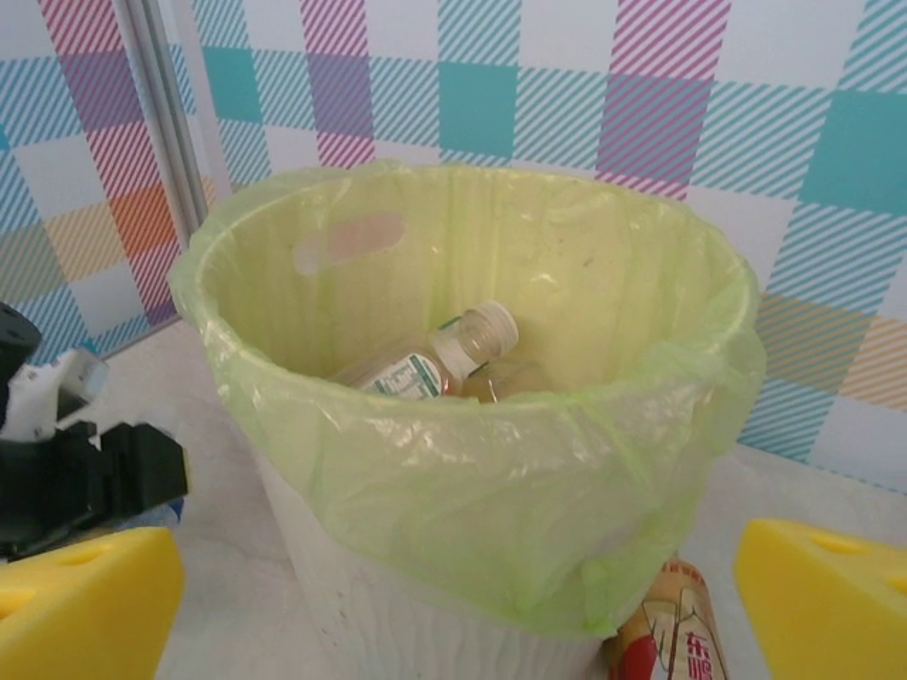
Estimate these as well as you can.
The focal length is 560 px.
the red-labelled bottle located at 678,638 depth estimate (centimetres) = 34.9
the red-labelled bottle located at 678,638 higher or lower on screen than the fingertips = lower
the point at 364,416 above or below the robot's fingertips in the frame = above
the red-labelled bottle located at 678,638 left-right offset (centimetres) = right 14.4
